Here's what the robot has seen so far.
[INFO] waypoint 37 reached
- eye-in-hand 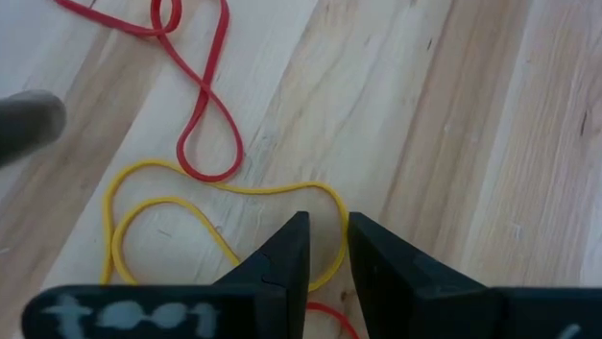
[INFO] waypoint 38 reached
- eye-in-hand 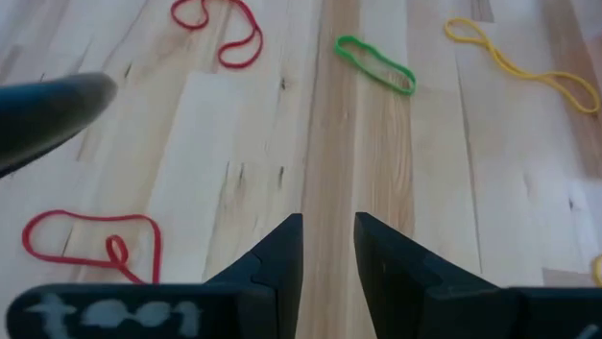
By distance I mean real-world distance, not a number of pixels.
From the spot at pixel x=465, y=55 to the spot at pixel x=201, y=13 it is twenty-three centimetres.
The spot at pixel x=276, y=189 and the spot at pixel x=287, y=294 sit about fourteen centimetres from each other.
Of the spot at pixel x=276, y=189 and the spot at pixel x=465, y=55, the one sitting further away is the spot at pixel x=465, y=55.
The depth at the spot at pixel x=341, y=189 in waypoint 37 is eleven centimetres.
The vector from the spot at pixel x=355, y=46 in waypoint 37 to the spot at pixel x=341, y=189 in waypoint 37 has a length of six centimetres.
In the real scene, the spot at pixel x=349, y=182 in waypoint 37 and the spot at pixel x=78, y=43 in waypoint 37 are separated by twelve centimetres, point to point.
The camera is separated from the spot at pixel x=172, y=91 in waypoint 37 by twelve centimetres.
